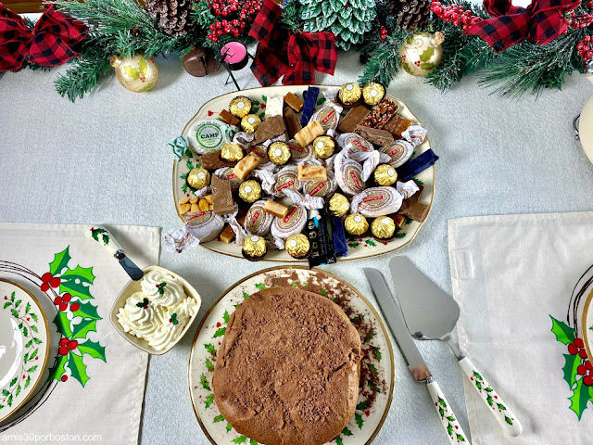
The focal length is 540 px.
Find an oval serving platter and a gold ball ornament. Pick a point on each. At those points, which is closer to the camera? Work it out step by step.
Oval serving platter: pixel (282, 256), depth ≈ 69.3 cm
Gold ball ornament: pixel (135, 71), depth ≈ 76.3 cm
Comparison: 69.3 < 76.3
Closer: oval serving platter
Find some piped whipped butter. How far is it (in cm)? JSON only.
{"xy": [157, 311], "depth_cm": 65.5}
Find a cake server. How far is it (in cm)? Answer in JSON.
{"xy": [439, 325], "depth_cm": 66.6}
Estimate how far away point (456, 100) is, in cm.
78.4
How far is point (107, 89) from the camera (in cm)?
82.0
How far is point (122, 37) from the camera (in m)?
0.743
